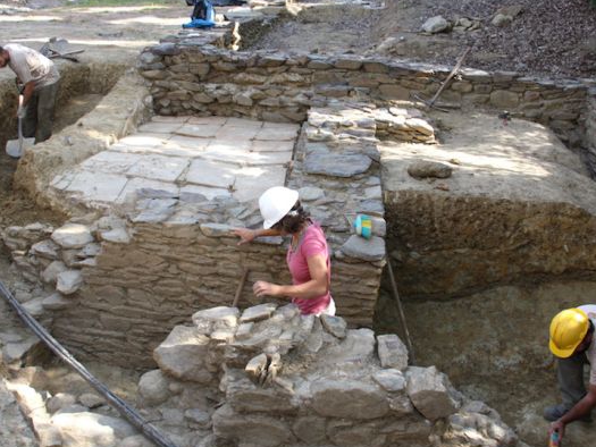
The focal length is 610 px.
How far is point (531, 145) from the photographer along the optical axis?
6.82 metres

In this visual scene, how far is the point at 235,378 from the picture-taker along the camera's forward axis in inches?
129

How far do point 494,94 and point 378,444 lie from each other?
223 inches

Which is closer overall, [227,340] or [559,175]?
[227,340]

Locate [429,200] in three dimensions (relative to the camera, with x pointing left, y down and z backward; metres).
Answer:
(-1.17, -0.21, -5.47)

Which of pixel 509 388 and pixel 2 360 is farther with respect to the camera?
pixel 509 388

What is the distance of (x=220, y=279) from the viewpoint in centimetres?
465

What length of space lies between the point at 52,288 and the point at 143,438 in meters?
2.15

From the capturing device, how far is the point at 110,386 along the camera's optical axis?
15.9ft

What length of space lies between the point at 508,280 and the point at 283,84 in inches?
144

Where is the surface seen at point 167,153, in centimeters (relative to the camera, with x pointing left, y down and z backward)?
(139, -74, -646)

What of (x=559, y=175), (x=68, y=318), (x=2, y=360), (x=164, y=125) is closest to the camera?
(x=2, y=360)

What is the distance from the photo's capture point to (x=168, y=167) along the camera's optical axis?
241 inches

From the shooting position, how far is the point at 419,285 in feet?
19.1

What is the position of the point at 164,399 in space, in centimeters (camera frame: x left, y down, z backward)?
(86, 113, -389)

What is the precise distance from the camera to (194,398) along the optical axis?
385 centimetres

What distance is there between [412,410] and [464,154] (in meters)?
3.80

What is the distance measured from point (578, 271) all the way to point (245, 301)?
10.4ft

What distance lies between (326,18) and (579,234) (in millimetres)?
9634

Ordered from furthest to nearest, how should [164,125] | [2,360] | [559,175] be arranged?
[164,125] → [559,175] → [2,360]

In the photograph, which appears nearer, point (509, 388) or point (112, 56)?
point (509, 388)

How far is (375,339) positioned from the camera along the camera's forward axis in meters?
3.65

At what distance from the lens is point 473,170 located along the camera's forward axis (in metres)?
5.97
